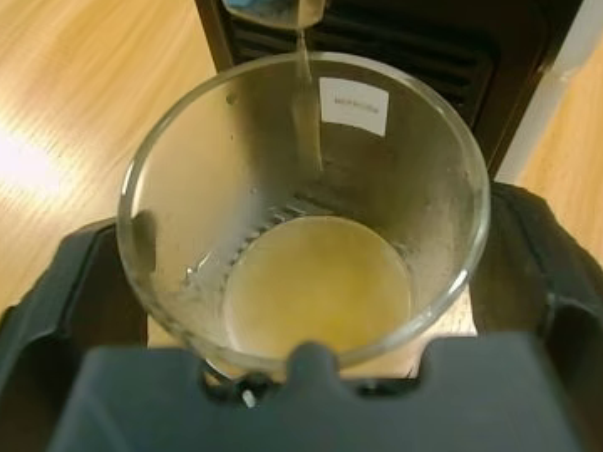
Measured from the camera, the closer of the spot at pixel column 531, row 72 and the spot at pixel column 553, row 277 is the spot at pixel column 553, row 277.
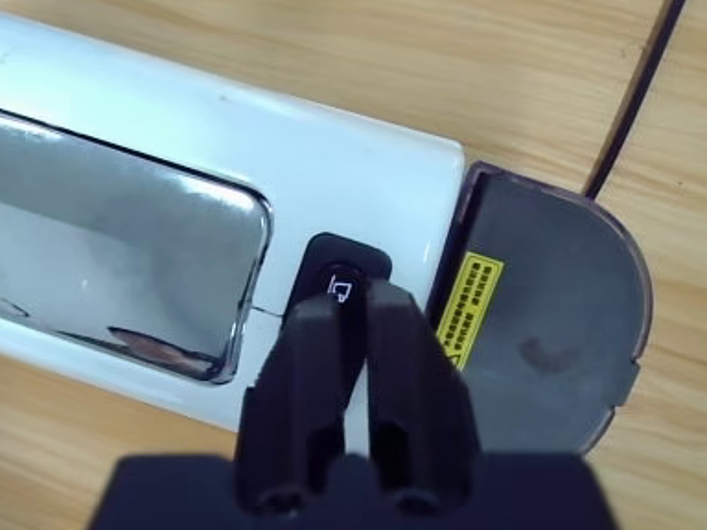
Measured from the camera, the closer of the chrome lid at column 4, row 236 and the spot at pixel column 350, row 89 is the chrome lid at column 4, row 236.
